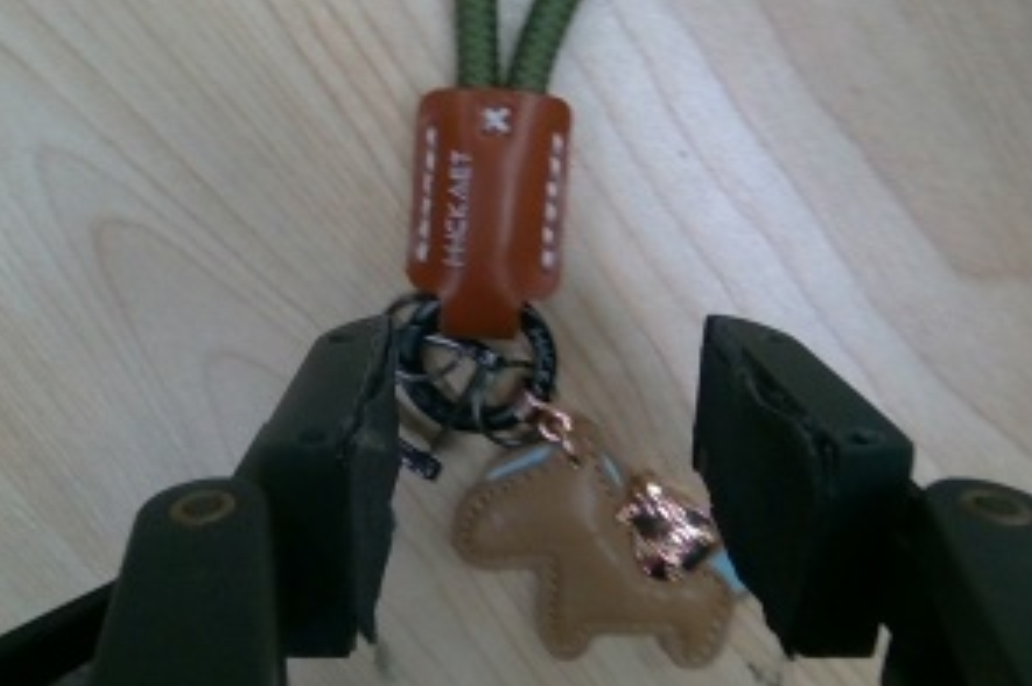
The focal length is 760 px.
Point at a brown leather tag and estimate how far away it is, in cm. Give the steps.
Location: (491, 131)
Endpoints: (478, 339), (496, 87)
Apparent size = √((496 − 478)² + (339 − 87)²) = 253 px
Physical size ≈ 4.0 cm
Distance = focal length × physical size / apparent size = 760 × 4.0 / 253 = 12.0 cm
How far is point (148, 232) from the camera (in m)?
0.132
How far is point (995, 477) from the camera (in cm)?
14.3
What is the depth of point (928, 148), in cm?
13.0
